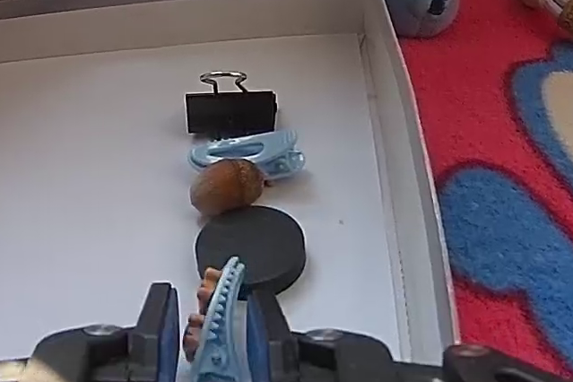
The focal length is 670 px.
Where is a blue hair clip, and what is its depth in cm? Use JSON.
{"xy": [275, 153], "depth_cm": 22.4}
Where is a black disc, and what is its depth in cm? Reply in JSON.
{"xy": [265, 238], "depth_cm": 20.3}
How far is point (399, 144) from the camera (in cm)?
20.7
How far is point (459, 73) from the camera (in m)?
0.273
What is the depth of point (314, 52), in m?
0.296
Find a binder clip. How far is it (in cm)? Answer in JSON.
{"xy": [236, 113], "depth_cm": 25.0}
